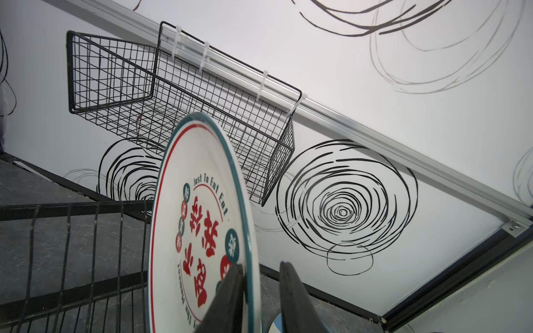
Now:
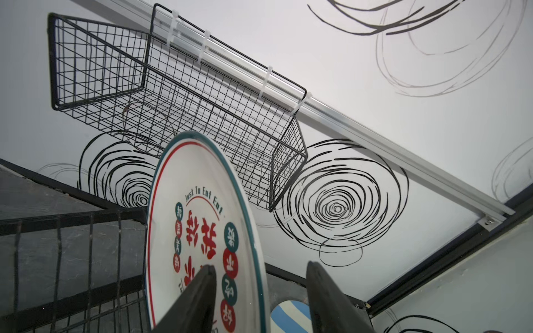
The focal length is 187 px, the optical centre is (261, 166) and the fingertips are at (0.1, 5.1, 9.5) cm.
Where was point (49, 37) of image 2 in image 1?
[67, 51]
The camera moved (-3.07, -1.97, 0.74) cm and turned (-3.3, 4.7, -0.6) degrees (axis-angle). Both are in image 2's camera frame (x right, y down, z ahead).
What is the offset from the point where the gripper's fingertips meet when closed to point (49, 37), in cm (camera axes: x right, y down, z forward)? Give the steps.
Match in image 1: (67, 51)
Lens distortion: small
Without the rotation = (67, 51) rotated by (3.3, -4.7, 0.6) degrees = (24, 21)
Parallax in x = 24 − 49 = -25 px
Pixels from centre = 24 − 261 = -237 px
Depth = (focal length × move right − pixels from centre × move ahead) ÷ parallax = (187 × (-3.07) − (-237) × 0.74) ÷ (-25) = (-574.09 − (-175.38)) ÷ (-25) = -398.71 ÷ (-25) = 15.9 cm
Right of the camera ≈ -18.1 cm
Down from the camera ≈ -10.2 cm
From the fingertips = (right, down, depth) − fingertips = (-18.1, -10.2, 15.9) − (0.1, 5.1, 9.5) = (-18.2, -15.3, 6.4) cm
Between the fingers? no
